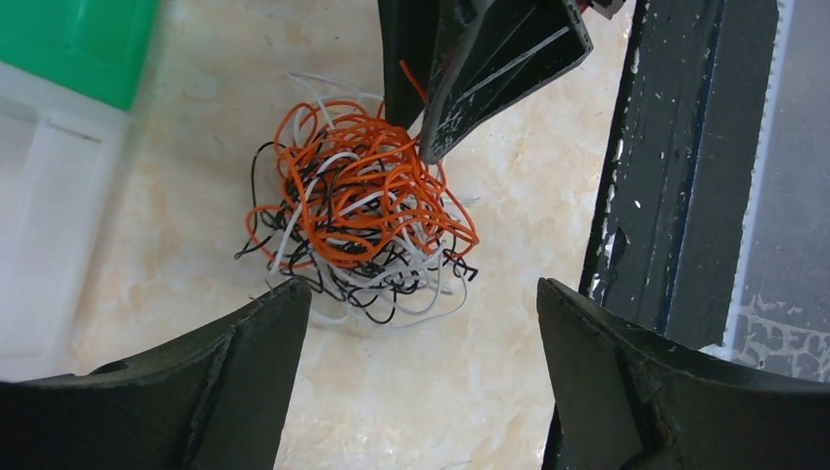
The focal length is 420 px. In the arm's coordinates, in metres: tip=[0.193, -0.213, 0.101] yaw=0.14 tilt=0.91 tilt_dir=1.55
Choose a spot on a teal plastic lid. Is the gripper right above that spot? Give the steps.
Teal plastic lid: pixel (76, 41)
Where the gripper would land: (400, 279)
Gap right in the picture ≈ -0.129 m
Gap up in the picture ≈ 0.095 m
Picture right, in the arm's axes = (cos(yaw), sin(yaw)) = (cos(0.14), sin(0.14)) = (0.990, 0.140)
Picture up, in the arm's axes = (-sin(yaw), cos(yaw)) = (-0.140, 0.990)
Move = gap right × picture right + gap up × picture up = -0.129 × (0.990, 0.140) + 0.095 × (-0.140, 0.990) = (-0.141, 0.076) m
Goal = tip + move = (0.193, -0.213) + (-0.141, 0.076) = (0.052, -0.137) m
Distance to move = √((-0.141)² + 0.076²) = 0.160 m
Lined up (within 0.02 m)? 0.160 ≥ 0.02, so no
